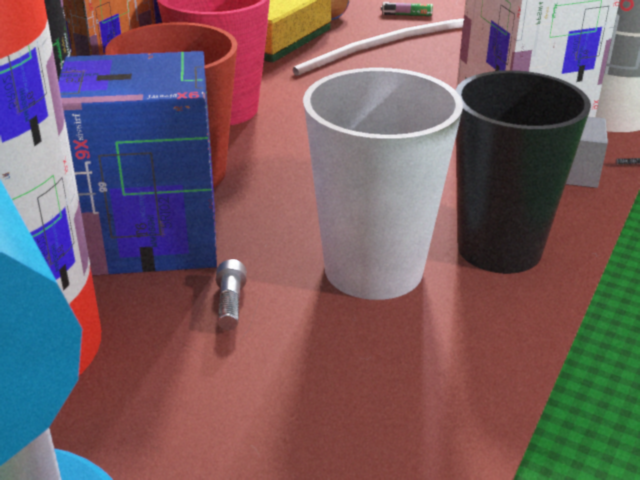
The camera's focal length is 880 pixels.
Prompt: What distance separates the cup at pixel (513, 164) from the bolt at pixel (230, 292)?
Response: They're about 14.9 cm apart.

Prompt: Give me the depth of the cup at pixel (513, 164).
Response: The cup at pixel (513, 164) sits about 42.0 cm away.

Prompt: Estimate depth: the battery at pixel (407, 9).
Response: About 76.7 cm.

